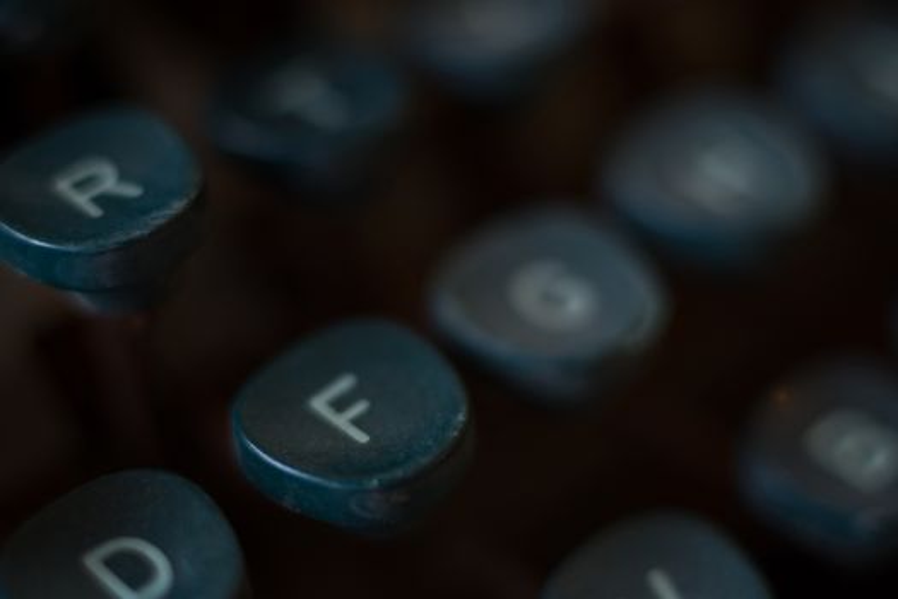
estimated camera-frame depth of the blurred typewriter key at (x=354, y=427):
13 cm
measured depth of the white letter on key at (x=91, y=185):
13 cm
